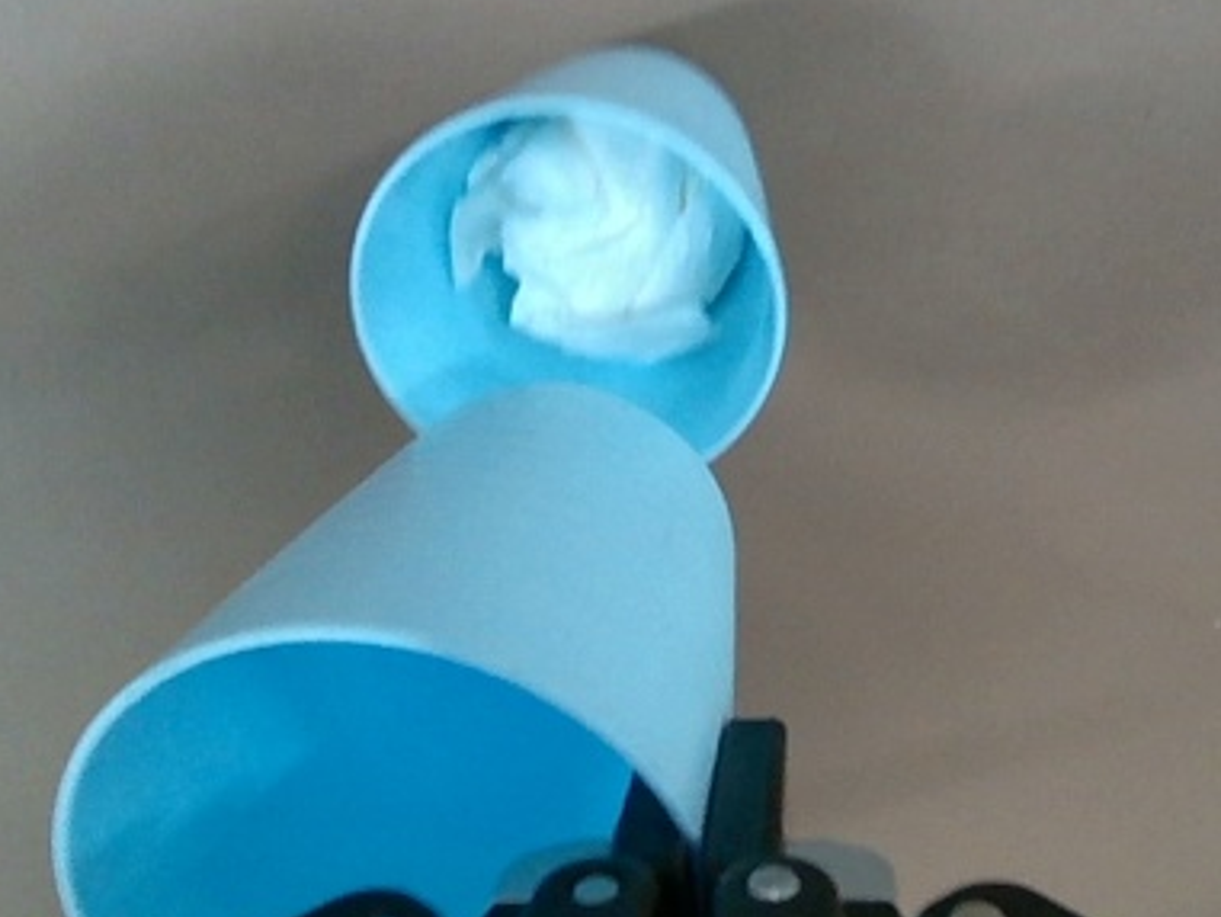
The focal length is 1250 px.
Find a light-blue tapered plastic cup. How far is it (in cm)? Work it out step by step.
Position in the image: (440, 344)
Opposite edges: (359, 221), (780, 263)
Apparent size = sqrt((780 - 359)**2 + (263 - 221)**2) = 423 px
True size ~ 7.7 cm
Depth = focal length * true size / apparent size = 1250 * 7.7 / 423 = 22.8 cm
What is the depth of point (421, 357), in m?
0.229
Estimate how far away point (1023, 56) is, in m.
0.279
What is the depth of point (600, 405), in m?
0.190
